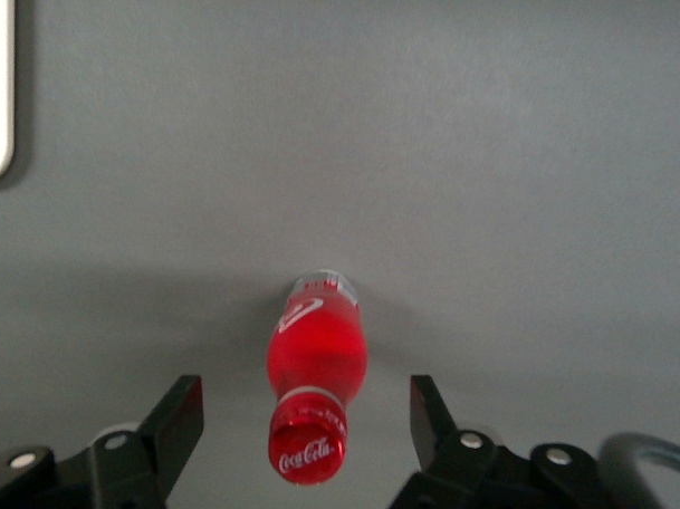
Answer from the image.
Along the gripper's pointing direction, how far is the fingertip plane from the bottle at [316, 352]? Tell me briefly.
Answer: Along the tool axis, the bottle at [316, 352] sits beyond the tool tip by 0.039m.
